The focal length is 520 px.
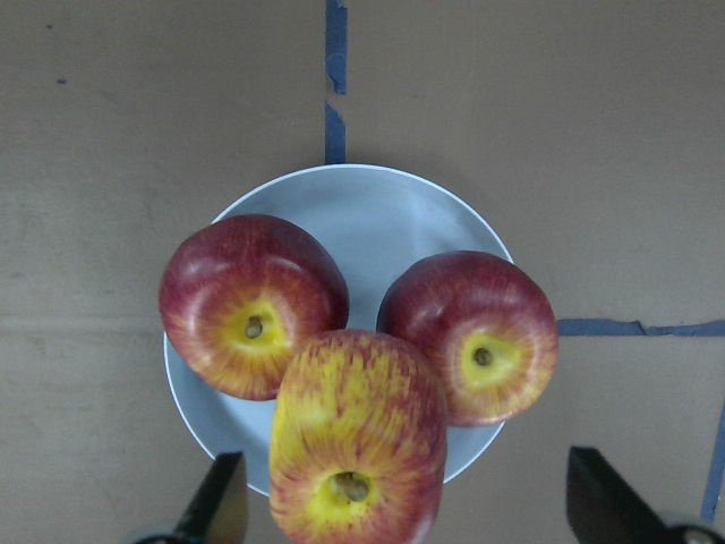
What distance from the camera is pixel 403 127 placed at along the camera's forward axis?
25.7 centimetres

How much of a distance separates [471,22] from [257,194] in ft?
0.427

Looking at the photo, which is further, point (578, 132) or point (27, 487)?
point (27, 487)

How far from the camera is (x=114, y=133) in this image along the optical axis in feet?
0.812

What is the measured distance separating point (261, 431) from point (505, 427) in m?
0.137

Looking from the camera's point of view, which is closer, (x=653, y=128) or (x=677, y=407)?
(x=653, y=128)

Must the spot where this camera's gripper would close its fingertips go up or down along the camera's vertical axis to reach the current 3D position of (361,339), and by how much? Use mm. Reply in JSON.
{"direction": "up", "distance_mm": 37}

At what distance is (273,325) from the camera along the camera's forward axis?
204 millimetres

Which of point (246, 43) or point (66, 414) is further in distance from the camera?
point (66, 414)

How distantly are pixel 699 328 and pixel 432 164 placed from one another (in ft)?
0.589

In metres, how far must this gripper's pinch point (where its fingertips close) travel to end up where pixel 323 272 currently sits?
0.081

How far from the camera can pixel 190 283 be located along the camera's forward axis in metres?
0.199

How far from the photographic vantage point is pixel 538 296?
212 millimetres

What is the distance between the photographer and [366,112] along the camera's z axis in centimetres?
25.4

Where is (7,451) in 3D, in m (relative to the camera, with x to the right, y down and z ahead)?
(-0.195, 0.099, 0.280)

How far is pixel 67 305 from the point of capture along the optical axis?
264 millimetres

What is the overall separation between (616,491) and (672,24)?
0.777ft

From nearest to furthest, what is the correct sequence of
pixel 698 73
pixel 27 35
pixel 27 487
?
pixel 27 35 < pixel 698 73 < pixel 27 487

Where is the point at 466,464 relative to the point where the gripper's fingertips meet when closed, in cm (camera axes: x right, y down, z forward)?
(3.9, 4.0, 10.9)

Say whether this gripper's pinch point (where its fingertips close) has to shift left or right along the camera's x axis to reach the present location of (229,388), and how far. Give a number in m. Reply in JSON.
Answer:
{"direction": "left", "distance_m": 0.066}

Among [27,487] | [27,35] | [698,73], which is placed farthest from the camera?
[27,487]

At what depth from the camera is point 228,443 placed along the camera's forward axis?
0.275 m

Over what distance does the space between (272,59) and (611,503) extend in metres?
0.222

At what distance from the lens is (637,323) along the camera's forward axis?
29.1 cm

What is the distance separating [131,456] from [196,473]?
36 mm

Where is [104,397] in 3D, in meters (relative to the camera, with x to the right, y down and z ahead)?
(-0.140, 0.068, 0.277)

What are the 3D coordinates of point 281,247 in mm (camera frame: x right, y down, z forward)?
(-34, -8, 204)
